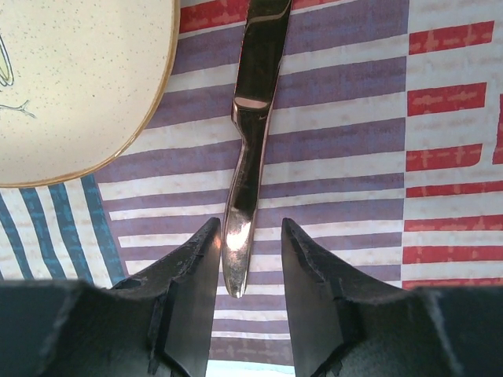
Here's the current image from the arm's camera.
Operator check: the plate seen at (x=86, y=66) left or right of TCP? Tell me briefly.

My answer: left.

What's the depth to the knife seen at (x=268, y=17)? Tell me briefly.

Estimated at 0.135 meters.

How far apart sideways are the gripper tips and the knife seen at (x=268, y=17), and in what direction? Answer in a sentence.

It comes to 0.009 meters to the right.

